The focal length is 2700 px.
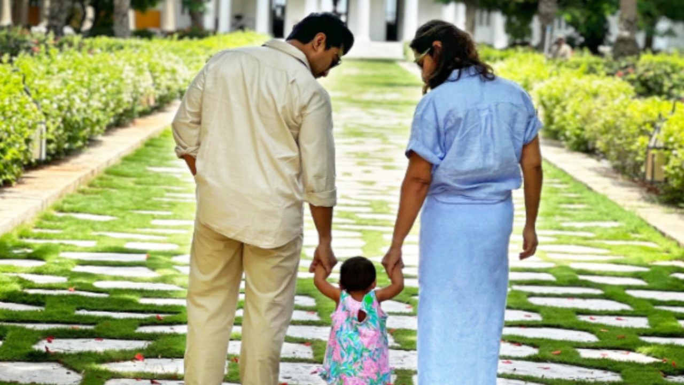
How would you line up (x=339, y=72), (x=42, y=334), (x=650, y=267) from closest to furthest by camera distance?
(x=42, y=334) → (x=650, y=267) → (x=339, y=72)

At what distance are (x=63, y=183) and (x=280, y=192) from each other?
1220cm

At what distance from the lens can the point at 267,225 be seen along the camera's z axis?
351 inches

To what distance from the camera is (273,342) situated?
9.24 metres

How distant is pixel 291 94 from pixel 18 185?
1154 centimetres

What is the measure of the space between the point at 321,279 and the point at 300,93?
71 centimetres

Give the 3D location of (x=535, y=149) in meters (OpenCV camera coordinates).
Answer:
(0.65, -0.14, 9.05)

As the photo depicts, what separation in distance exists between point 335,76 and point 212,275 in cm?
6073

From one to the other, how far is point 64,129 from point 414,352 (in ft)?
40.8

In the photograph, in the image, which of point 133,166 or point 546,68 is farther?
point 546,68

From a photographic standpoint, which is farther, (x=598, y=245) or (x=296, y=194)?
(x=598, y=245)

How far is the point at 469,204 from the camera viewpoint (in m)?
8.77

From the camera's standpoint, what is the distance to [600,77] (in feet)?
125

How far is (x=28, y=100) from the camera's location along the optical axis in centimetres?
2077

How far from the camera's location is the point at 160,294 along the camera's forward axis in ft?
46.5

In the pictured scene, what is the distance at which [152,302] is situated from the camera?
13.7 m

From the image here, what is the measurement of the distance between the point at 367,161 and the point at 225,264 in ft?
66.2

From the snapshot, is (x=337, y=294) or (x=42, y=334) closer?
(x=337, y=294)

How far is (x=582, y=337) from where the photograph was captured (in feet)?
42.7

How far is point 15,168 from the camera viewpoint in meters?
19.7

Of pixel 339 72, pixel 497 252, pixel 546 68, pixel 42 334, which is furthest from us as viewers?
pixel 339 72

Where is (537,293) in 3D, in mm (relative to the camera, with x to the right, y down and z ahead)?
(1106, 570, 15297)

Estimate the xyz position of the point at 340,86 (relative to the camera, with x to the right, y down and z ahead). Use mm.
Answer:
(-42, -2380, 60625)
